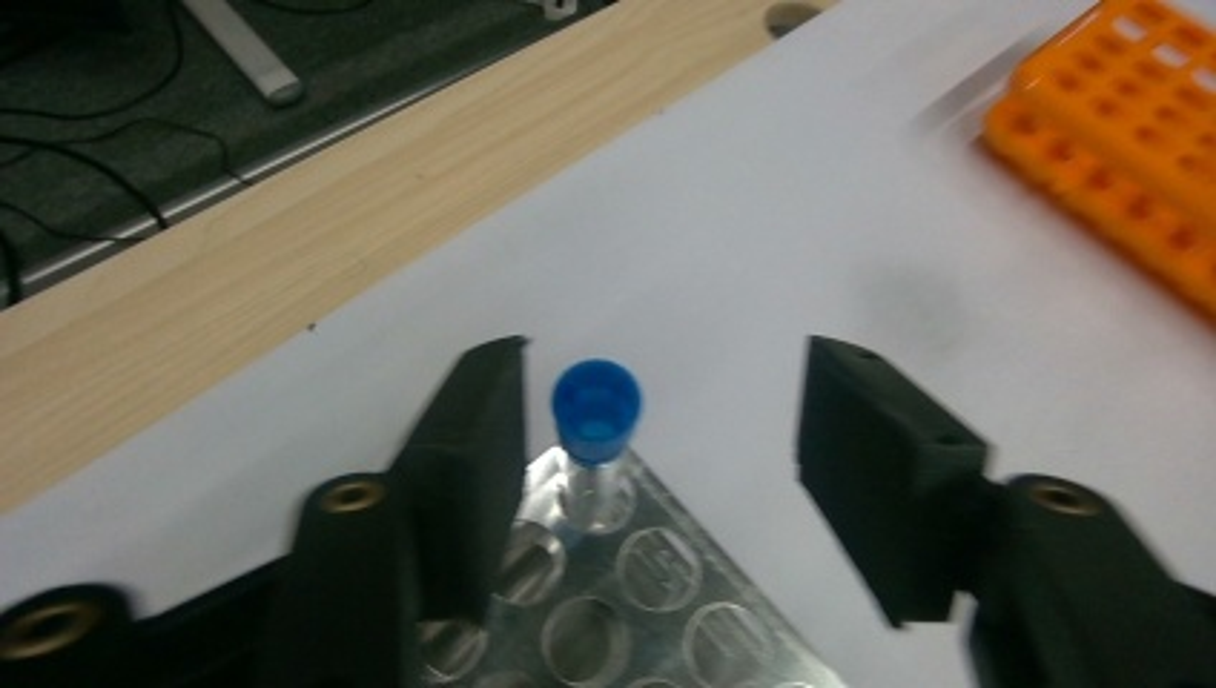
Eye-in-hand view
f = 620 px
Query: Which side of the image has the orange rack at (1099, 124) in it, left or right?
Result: Right.
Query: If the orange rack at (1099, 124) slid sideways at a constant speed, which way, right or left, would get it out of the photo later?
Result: Left.
